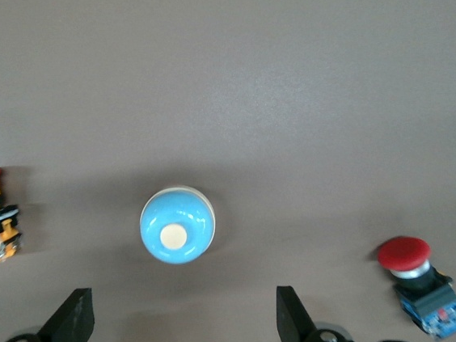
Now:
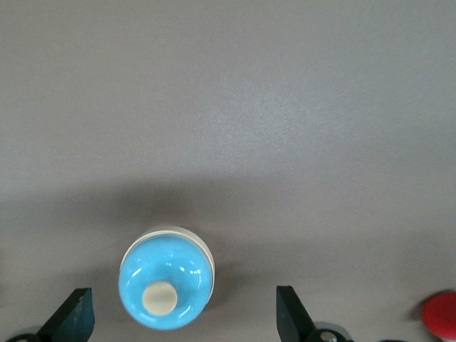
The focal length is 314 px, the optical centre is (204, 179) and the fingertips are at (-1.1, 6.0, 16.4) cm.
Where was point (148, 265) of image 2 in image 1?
[163, 212]
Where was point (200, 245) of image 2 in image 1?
[204, 201]
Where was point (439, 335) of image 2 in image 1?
[390, 270]
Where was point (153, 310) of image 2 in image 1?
[167, 244]
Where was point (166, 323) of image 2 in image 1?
[177, 258]
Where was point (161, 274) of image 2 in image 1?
[174, 218]
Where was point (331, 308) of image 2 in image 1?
[305, 257]
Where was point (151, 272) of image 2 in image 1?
[166, 217]
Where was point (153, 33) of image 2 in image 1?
[166, 27]
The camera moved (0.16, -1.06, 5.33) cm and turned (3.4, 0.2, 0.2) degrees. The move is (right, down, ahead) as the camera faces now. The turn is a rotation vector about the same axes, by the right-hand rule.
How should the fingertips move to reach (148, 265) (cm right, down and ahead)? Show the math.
In image 1: (163, 212)
Lens distortion: small
With the camera's turn undone = (163, 212) rotated by (-3.4, -0.2, -0.2) degrees = (162, 231)
Disparity in y = 231 - 265 = -34 px
Pixels from centre = 231 - 179 = 52 px
Depth = (focal length * move down - pixels from centre * move ahead) / disparity = (314 * (-1.06) - 52 * 5.33) / (-34) = (-332.84 - 277.16) / (-34) = -610 / (-34) = 17.9 cm
Right of the camera = (x - centre x) * depth / focal length = (148 - 204) * 17.9 / 314 = -3.2 cm
Down from the camera = (y - centre y) * depth / focal length = (265 - 179) * 17.9 / 314 = 4.9 cm
Offset = (right, down, depth) - fingertips = (-3.2, 4.9, 17.9) - (-1.1, 6.0, 16.4) = (-2.1, -1.1, 1.5) cm
Between the fingers? no
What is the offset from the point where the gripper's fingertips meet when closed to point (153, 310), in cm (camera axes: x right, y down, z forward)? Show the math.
In image 1: (167, 244)
Lens distortion: small
With the camera's turn undone = (167, 244) rotated by (-3.4, -0.2, -0.2) degrees = (166, 264)
Disparity in y = 264 - 310 = -46 px
Pixels from centre = 264 - 179 = 85 px
Depth = (focal length * move down - pixels from centre * move ahead) / disparity = (314 * (-1.06) - 85 * 5.33) / (-46) = (-332.84 - 453.05) / (-46) = -785.89 / (-46) = 17.1 cm
Right of the camera = (x - centre x) * depth / focal length = (153 - 204) * 17.1 / 314 = -2.8 cm
Down from the camera = (y - centre y) * depth / focal length = (310 - 179) * 17.1 / 314 = 7.1 cm
Offset = (right, down, depth) - fingertips = (-2.8, 7.1, 17.1) - (-1.1, 6.0, 16.4) = (-1.7, 1.1, 0.7) cm
Between the fingers? maybe
